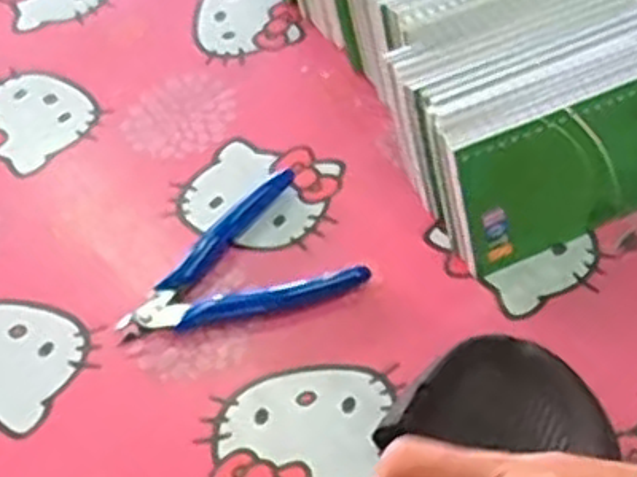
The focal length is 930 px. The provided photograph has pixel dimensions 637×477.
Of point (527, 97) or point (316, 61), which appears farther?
point (316, 61)

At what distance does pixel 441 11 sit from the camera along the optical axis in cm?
47.1

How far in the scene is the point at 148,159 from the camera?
1.782 ft

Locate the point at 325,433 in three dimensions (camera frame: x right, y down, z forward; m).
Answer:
(0.004, 0.089, 0.426)

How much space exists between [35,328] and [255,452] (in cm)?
13.7

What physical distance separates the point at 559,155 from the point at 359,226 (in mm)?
114

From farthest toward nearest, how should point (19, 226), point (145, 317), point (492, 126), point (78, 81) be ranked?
point (78, 81)
point (19, 226)
point (145, 317)
point (492, 126)

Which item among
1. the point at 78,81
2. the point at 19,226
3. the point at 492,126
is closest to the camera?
the point at 492,126

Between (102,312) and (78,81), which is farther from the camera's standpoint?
(78,81)

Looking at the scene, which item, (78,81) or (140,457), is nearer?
(140,457)

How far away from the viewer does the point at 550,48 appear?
0.446m

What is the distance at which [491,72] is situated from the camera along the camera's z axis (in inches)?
17.47

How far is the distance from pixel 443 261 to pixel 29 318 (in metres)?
0.211

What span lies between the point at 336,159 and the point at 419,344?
0.126 meters

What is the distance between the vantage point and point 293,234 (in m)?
0.497

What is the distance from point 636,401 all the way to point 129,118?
1.090 ft

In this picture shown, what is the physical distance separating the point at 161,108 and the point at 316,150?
0.334 ft

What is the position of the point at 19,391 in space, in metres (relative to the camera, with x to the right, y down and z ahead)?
(-0.140, 0.073, 0.465)

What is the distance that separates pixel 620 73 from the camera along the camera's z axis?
426 millimetres

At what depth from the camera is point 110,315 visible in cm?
48.3

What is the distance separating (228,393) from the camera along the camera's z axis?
0.447 metres

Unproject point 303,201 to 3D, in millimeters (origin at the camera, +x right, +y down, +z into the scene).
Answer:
(-8, -20, 510)

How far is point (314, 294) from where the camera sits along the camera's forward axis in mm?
470
